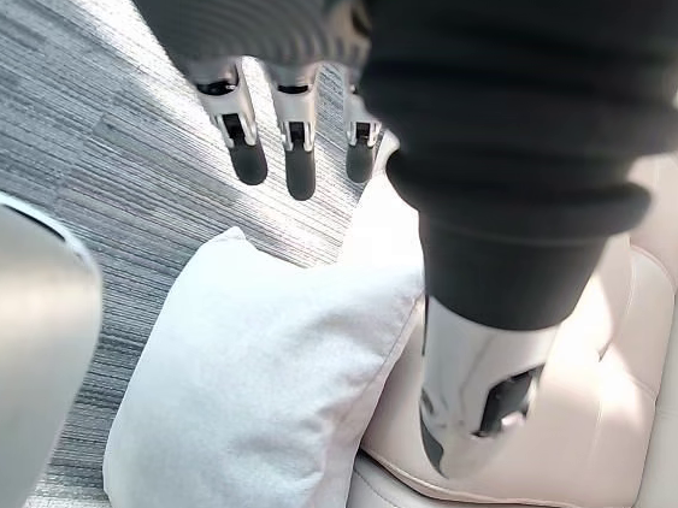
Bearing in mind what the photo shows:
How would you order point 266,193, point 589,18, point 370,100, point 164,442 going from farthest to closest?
1. point 266,193
2. point 164,442
3. point 370,100
4. point 589,18

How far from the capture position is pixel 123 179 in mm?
533

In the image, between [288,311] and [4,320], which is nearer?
[4,320]

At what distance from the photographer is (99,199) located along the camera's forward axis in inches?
20.47

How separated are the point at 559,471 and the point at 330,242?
494 millimetres

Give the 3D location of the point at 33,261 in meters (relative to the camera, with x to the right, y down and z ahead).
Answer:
(-0.122, 0.003, 0.156)

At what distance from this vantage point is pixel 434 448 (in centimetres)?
10.9

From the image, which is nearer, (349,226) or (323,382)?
(323,382)

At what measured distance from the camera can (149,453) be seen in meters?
0.37

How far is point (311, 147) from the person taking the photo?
0.16m

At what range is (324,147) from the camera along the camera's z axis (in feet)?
2.28

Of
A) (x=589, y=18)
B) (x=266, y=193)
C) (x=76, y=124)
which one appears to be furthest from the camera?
(x=266, y=193)

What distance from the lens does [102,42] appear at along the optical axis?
52.0 centimetres

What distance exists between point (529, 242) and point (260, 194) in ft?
2.00

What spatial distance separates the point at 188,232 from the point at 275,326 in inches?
12.16

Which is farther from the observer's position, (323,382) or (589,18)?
(323,382)

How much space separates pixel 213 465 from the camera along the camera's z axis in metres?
0.31

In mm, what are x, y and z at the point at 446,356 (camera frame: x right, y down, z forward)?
(26, 25, 85)

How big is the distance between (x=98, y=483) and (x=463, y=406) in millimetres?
632

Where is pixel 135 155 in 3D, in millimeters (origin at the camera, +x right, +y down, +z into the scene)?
(-286, -139, 541)

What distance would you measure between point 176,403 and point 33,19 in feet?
1.65

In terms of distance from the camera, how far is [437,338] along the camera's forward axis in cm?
8.5

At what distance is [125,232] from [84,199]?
2.47 inches
